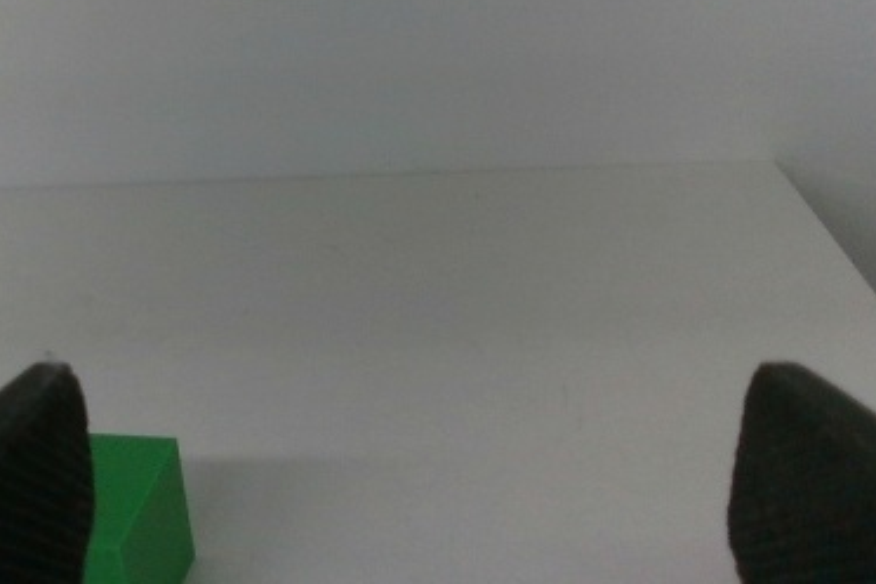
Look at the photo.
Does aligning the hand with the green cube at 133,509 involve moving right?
No.
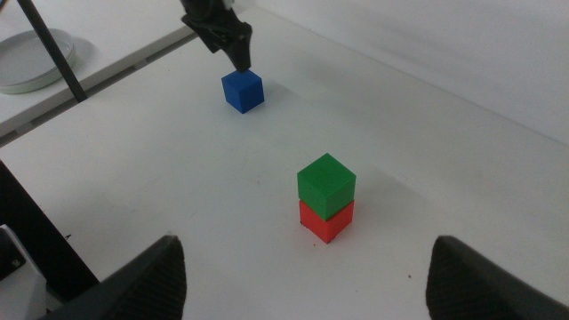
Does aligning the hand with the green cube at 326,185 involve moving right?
Yes.
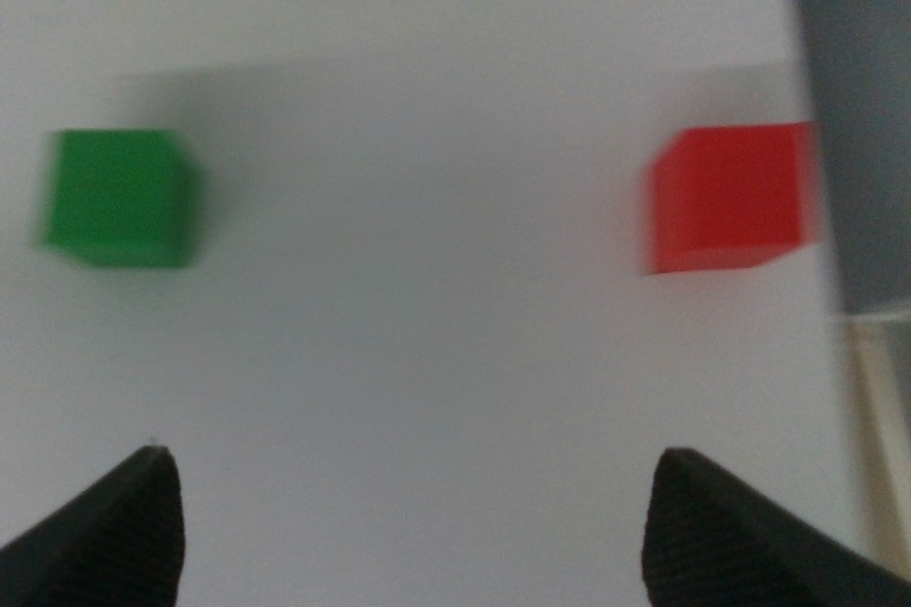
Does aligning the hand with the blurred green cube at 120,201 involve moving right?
No.
